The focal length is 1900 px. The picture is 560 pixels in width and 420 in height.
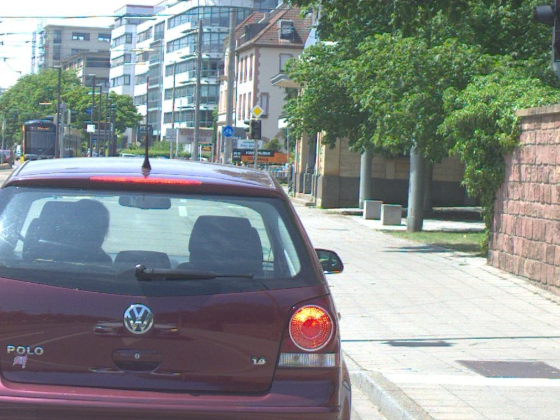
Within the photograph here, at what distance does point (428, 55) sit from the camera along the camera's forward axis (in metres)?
40.6

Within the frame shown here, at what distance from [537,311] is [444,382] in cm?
686

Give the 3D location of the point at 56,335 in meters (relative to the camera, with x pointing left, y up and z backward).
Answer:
(0.80, -0.44, -6.72)

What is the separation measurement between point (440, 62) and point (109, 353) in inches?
1441

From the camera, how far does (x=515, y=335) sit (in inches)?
652

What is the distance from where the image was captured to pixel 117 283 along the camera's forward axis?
683 centimetres

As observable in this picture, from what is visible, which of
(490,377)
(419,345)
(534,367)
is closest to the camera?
(490,377)

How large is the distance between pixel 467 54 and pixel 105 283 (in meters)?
33.5

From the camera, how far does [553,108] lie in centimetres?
2338

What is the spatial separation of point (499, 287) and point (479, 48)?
61.1ft

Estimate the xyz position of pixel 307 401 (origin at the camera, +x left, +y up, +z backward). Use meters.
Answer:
(-0.10, -0.68, -6.81)

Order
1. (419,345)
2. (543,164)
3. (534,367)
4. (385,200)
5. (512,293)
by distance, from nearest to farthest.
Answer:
(534,367), (419,345), (512,293), (543,164), (385,200)

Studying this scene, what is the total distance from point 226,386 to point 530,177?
56.3ft

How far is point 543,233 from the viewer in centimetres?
2280

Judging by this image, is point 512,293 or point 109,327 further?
point 512,293

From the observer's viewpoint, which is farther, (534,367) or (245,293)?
(534,367)

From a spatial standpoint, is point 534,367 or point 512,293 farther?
point 512,293

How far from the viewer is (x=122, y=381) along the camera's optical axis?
265 inches

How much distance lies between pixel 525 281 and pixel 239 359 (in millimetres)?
16061

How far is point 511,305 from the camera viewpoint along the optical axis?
19751mm

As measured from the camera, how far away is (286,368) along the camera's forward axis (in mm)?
6808

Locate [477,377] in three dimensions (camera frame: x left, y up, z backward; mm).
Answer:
(-1327, -1118, -12873)

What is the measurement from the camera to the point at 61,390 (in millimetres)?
6737
